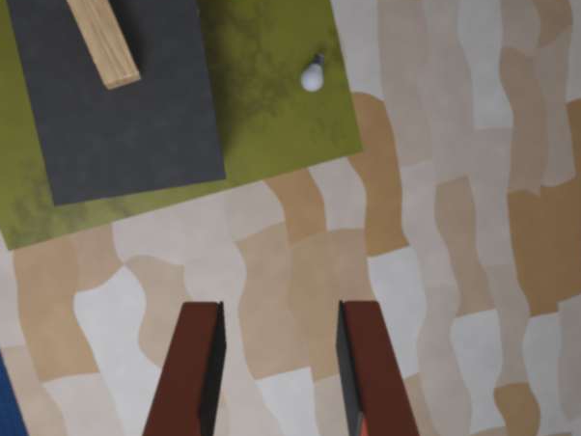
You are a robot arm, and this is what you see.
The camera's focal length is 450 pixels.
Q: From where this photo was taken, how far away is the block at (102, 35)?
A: 34.7cm
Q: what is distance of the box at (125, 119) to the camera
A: 38.7cm
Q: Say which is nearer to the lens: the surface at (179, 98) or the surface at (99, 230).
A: the surface at (179, 98)
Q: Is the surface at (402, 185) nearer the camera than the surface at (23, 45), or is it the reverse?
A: the surface at (23, 45)
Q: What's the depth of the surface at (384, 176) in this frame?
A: 54.8cm
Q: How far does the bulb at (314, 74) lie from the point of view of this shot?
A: 48.4cm
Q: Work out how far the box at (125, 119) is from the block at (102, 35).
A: 6.8cm
